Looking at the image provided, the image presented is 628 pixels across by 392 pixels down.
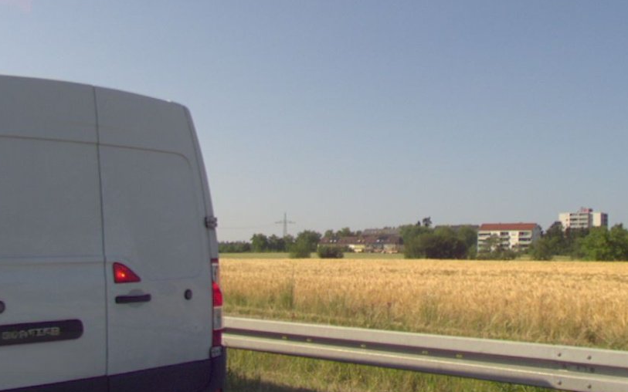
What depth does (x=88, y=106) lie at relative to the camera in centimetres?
328

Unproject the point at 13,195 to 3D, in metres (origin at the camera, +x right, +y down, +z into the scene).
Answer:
(-1.37, 0.00, 3.58)

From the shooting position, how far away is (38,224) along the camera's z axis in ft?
10.3

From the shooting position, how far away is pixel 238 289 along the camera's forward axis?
370cm

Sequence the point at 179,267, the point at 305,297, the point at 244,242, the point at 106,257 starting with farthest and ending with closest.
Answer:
the point at 305,297, the point at 244,242, the point at 179,267, the point at 106,257

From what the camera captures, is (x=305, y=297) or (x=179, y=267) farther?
(x=305, y=297)

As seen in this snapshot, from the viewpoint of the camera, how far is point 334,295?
166 inches

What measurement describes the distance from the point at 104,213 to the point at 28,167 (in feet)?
1.57

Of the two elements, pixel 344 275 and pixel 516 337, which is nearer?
pixel 344 275

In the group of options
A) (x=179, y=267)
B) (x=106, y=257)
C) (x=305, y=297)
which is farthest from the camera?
(x=305, y=297)

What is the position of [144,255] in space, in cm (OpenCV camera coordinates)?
(-75, 26, 341)

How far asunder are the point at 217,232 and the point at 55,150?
2.74 ft

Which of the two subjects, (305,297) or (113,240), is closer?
(113,240)

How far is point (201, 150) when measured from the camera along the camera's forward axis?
3.65 metres

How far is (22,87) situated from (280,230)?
4.56ft

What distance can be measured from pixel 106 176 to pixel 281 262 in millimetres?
1013

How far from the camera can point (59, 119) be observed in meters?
3.28

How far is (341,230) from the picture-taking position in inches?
172

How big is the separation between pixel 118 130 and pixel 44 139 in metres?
0.36

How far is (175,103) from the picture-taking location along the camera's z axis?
11.7ft

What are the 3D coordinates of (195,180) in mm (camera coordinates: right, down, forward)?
(-554, -66, 3620)

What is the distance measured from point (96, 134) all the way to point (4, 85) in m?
0.82

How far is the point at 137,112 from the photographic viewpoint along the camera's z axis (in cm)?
345
